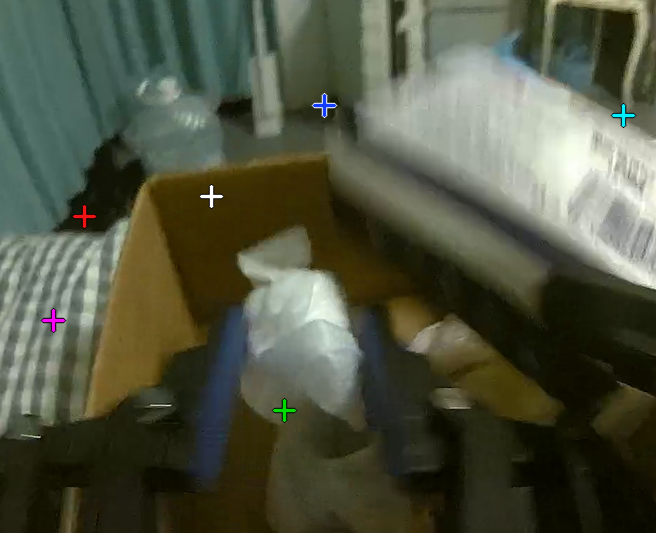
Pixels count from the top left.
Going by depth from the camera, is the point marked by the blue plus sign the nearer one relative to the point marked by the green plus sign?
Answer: no
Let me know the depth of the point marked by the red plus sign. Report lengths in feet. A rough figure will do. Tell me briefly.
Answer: Maybe 4 ft.
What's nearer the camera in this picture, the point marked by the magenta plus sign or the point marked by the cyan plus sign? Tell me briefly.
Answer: Should be the point marked by the magenta plus sign.
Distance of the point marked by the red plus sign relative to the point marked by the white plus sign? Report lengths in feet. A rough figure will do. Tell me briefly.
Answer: ~5 ft
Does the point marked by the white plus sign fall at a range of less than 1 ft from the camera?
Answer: yes
